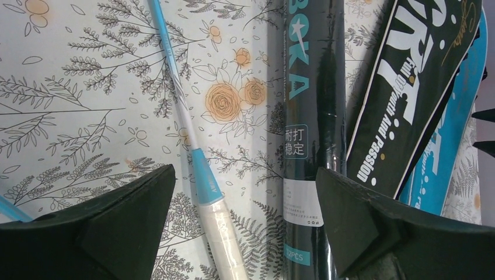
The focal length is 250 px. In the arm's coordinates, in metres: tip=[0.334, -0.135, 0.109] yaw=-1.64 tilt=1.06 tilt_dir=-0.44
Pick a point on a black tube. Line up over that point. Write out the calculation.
Black tube: pixel (313, 41)
Spot straight below the gripper: (193, 170)
Error right in the image ≈ 0.104 m
Error up in the image ≈ 0.128 m
Image right, in the arm's axes = (cos(yaw), sin(yaw)) = (cos(-1.64), sin(-1.64)) = (-0.069, -0.998)
Image up, in the arm's axes = (-sin(yaw), cos(yaw)) = (0.998, -0.069)
Move = error right × image right + error up × image up = 0.104 × (-0.069, -0.998) + 0.128 × (0.998, -0.069) = (0.121, -0.113) m
Target = tip + move = (0.334, -0.135) + (0.121, -0.113) = (0.455, -0.248) m
Distance to move = √(0.121² + (-0.113)²) = 0.166 m
Lined up to begin with (within 0.02 m)? 0.166 ≥ 0.02, so no
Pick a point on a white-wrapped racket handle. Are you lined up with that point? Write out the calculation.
White-wrapped racket handle: pixel (217, 224)
Spot straight below the gripper: (193, 170)
Error right in the image ≈ 0.018 m
Error up in the image ≈ -0.047 m
Image right, in the arm's axes = (cos(yaw), sin(yaw)) = (cos(-1.64), sin(-1.64)) = (-0.069, -0.998)
Image up, in the arm's axes = (-sin(yaw), cos(yaw)) = (0.998, -0.069)
Move = error right × image right + error up × image up = 0.018 × (-0.069, -0.998) + (-0.047) × (0.998, -0.069) = (-0.048, -0.015) m
Target = tip + move = (0.334, -0.135) + (-0.048, -0.015) = (0.286, -0.150) m
Distance to move = √((-0.048)² + (-0.015)²) = 0.050 m
Lined up (within 0.02 m)? 0.050 ≥ 0.02, so no
